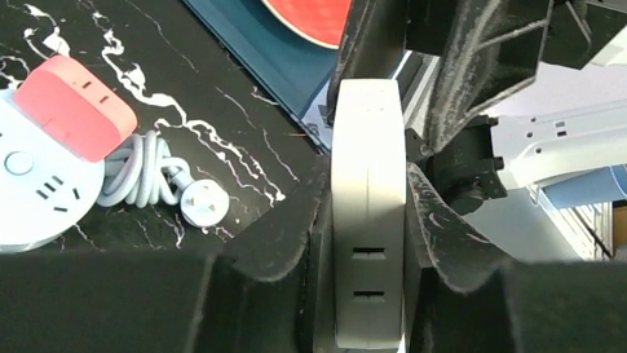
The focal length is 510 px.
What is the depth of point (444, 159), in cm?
51.8
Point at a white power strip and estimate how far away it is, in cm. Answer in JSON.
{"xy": [29, 189], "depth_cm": 30.8}
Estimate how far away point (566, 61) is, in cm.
30.7
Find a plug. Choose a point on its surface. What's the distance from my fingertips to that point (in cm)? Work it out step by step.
Where the fingertips would meet: at (372, 169), depth ≈ 14.9 cm
Plug: at (71, 105), depth ≈ 30.4 cm
Ahead = object depth - fingertip depth = 30.4 - 14.9 = 15.5 cm
Right of the fingertips ≈ -18.5 cm
Down from the fingertips ≈ -1.9 cm
Total distance = √(ahead² + right² + down²) = √(15.5² + (-18.5)² + (-1.9)²) = 24.2 cm
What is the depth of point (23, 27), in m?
0.371
